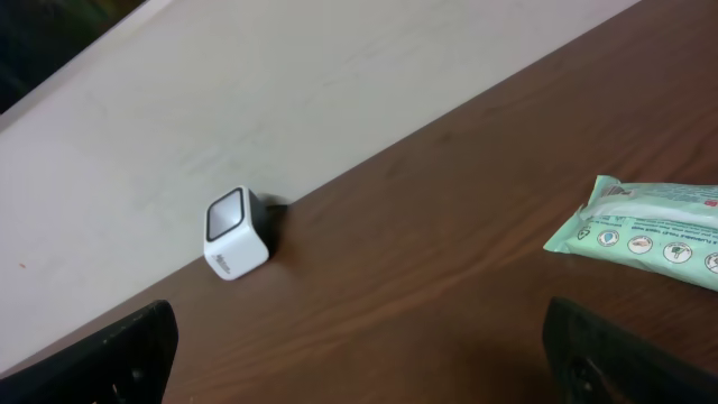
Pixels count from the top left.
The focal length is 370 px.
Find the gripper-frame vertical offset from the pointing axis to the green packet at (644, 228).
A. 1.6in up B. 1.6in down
B. 1.6in down
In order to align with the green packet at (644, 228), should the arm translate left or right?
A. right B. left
A. right
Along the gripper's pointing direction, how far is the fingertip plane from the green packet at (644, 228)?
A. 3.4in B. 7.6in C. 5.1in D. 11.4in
C. 5.1in
